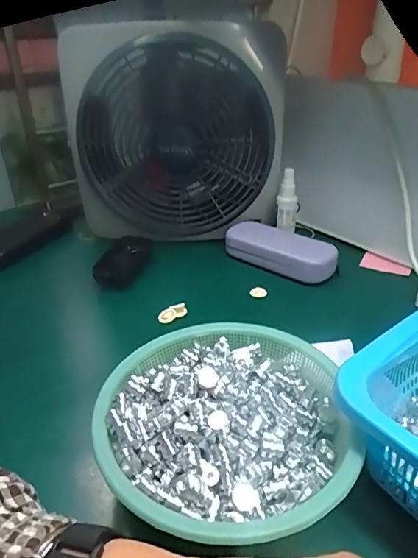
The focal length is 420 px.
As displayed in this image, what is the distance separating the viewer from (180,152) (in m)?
0.606

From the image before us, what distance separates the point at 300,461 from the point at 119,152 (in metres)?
0.487

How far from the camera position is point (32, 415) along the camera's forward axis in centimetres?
79.6

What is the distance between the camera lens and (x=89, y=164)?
0.615m

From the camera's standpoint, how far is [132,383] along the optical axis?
0.323 m

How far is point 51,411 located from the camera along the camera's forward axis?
2.642 feet

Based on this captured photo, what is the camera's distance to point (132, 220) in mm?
668

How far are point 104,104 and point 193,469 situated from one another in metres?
0.443

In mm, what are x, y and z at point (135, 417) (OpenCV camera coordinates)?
(-51, 96, 295)

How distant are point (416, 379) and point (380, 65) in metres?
2.233

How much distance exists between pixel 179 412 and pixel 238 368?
68 millimetres

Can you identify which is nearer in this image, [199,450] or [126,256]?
[199,450]

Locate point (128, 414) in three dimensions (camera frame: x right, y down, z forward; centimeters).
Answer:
(-5.6, 9.5, 29.7)

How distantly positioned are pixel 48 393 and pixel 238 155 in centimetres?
55.8

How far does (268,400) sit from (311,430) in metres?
0.038

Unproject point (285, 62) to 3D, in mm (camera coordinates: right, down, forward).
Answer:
(417, -1175, 2297)

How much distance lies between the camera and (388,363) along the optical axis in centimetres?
30.3

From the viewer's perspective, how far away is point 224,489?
27.9 cm

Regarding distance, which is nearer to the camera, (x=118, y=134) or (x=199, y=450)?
(x=199, y=450)

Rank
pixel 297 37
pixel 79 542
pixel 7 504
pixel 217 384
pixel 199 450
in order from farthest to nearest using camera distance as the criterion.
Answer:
pixel 297 37 → pixel 217 384 → pixel 199 450 → pixel 7 504 → pixel 79 542

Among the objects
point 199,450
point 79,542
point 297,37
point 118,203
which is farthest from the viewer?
point 297,37

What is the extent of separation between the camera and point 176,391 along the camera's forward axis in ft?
1.058

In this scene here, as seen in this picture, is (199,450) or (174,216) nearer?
(199,450)
